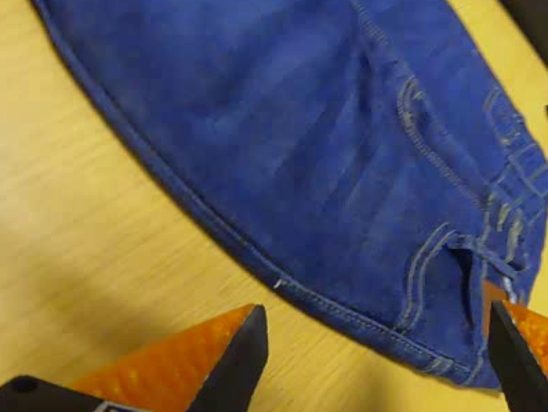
Along the depth axis, the waist located at (486, 264) lies beyond the spot at (220, 49) by 6 cm.
The spot at (196, 108) has a depth from the camera of 20 cm.
The camera depth at the jeans located at (232, 28) is 22 cm.
The distance from the camera to the spot at (42, 174) is 16 cm.
The camera sees the spot at (384, 82) at a depth of 28 cm.
Of the spot at (243, 217) and the spot at (26, 273), the lower depth value goes to the spot at (26, 273).
Relative to the camera, the spot at (90, 389) sits at a depth of 10 cm.
